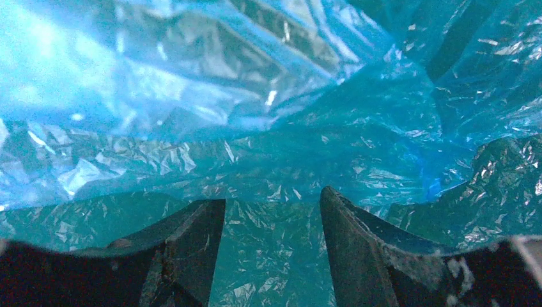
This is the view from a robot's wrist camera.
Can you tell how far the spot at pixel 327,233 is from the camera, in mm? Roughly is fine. 129
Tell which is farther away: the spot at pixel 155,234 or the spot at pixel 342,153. spot at pixel 342,153
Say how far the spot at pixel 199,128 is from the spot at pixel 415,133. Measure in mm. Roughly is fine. 112
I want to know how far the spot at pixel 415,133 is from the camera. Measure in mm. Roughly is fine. 147
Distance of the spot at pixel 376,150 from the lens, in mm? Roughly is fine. 143
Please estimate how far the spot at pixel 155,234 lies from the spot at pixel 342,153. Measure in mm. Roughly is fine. 96
